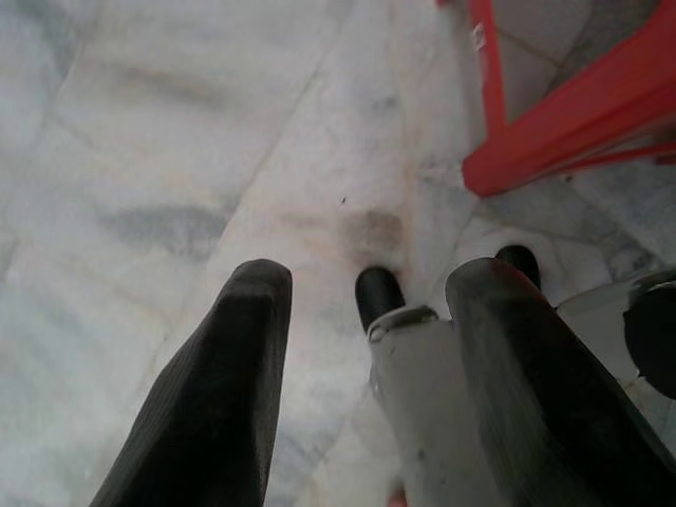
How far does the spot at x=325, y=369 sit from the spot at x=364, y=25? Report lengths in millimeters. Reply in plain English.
The actual distance between the spot at x=364, y=25 and the spot at x=325, y=369 is close to 516 mm.
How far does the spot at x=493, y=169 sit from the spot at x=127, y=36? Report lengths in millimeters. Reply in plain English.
The actual distance between the spot at x=127, y=36 and the spot at x=493, y=169 is close to 563 mm.
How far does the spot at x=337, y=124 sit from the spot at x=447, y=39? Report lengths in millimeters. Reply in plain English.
The actual distance between the spot at x=447, y=39 and the spot at x=337, y=124 is close to 199 mm.
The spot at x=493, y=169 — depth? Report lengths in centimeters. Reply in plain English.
The z-distance from the camera to the spot at x=493, y=169 is 54.2 cm.
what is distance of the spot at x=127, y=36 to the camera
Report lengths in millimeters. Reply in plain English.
Along the camera's viewing axis, the spot at x=127, y=36 is 629 mm out.
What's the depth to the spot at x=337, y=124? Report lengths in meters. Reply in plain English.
The spot at x=337, y=124 appears at a camera distance of 0.630 m.
